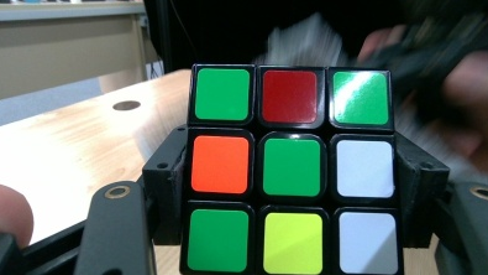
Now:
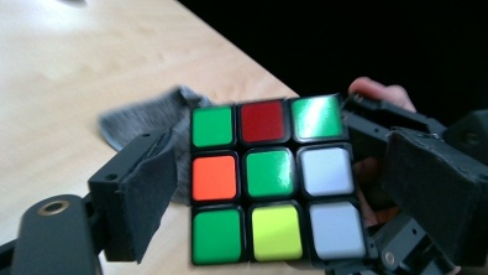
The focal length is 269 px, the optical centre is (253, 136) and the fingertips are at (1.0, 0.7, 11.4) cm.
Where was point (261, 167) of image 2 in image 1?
[282, 158]
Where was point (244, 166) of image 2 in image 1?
[260, 154]
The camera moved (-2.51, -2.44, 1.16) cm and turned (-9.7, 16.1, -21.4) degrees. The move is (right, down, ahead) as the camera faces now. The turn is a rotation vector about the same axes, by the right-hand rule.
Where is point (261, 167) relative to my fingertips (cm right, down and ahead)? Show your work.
Match in image 1: (282, 158)
Lens distortion: small
Without the rotation = (282, 158) rotated by (9.7, -16.1, 21.4) degrees = (206, 108)
Shift in y = 108 - 167 = -59 px
Pixels from centre = 108 - 136 = -28 px
Depth = (focal length * move down - pixels from centre * move ahead) / shift = (269 * (-2.44) - (-28) * 1.16) / (-59) = (-656.36 - (-32.48)) / (-59) = -623.88 / (-59) = 10.6 cm
Right of the camera = (x - centre x) * depth / focal length = (261 - 253) * 10.6 / 269 = 0.3 cm
Down from the camera = (y - centre y) * depth / focal length = (167 - 136) * 10.6 / 269 = 1.2 cm
From the fingertips = (right, down, depth) - fingertips = (0.3, 1.2, 10.6) - (1.0, 0.7, 11.4) = (-0.7, 0.5, -0.8) cm
Between the fingers? yes
